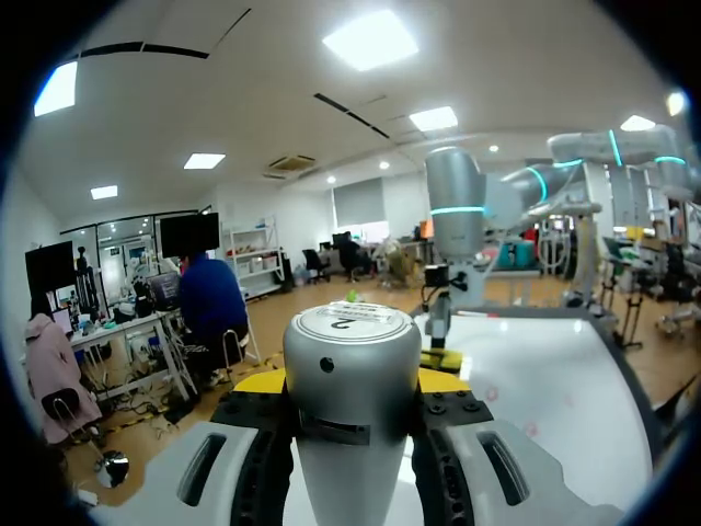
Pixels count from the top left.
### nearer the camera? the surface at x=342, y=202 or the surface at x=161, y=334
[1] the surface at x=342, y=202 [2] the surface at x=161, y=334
[2]

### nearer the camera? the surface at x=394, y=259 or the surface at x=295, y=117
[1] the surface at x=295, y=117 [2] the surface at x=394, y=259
[1]

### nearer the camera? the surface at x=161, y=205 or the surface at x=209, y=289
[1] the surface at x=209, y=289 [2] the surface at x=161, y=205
[1]

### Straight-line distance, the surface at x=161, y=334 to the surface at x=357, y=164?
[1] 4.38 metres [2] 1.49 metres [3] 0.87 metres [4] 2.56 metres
[1]

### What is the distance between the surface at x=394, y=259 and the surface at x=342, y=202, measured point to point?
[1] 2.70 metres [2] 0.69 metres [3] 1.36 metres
[1]

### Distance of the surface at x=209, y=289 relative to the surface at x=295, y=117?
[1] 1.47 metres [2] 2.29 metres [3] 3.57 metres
[2]

